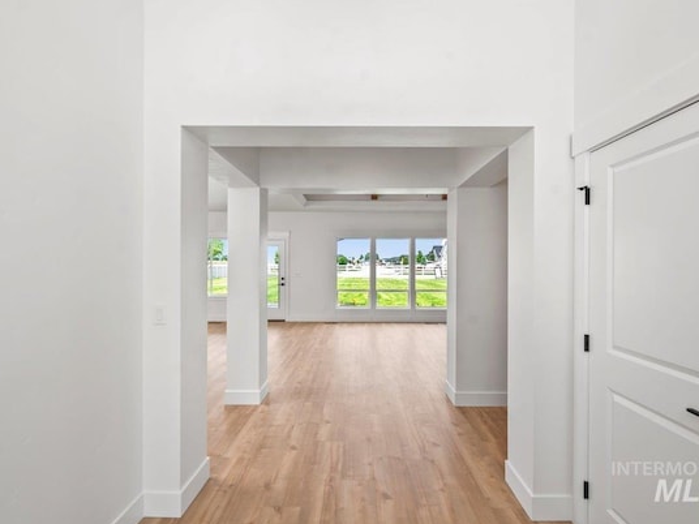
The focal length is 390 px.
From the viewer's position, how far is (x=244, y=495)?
8.13ft

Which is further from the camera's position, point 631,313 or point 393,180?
point 393,180

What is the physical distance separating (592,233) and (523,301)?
22.0 inches

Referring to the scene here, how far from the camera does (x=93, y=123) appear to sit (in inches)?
74.5

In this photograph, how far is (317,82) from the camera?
2.30 m

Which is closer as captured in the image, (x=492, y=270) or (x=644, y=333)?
(x=644, y=333)

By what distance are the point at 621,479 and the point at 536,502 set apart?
1.82 ft

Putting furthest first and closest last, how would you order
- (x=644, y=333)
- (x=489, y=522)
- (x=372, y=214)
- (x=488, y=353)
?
(x=372, y=214) → (x=488, y=353) → (x=489, y=522) → (x=644, y=333)

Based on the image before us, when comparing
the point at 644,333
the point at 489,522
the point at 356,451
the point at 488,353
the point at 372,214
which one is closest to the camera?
the point at 644,333

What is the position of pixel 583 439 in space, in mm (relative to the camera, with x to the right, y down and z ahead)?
(1286, 976, 2140)

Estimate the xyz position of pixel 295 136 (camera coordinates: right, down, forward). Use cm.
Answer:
(-33, -79, 247)

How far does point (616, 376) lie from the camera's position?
6.23 feet

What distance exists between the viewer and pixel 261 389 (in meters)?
4.22

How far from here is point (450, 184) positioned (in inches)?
165

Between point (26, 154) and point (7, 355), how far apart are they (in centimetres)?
75

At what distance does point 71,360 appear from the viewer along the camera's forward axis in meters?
1.74

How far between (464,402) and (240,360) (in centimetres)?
240

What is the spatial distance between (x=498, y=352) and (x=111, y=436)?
11.6 ft

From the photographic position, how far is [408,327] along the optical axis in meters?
9.12

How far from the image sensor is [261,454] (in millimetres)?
3035

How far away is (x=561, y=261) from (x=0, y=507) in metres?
2.73

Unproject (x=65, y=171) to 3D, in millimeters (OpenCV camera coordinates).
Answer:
(-1213, -388, 1710)

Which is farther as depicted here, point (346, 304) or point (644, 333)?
point (346, 304)
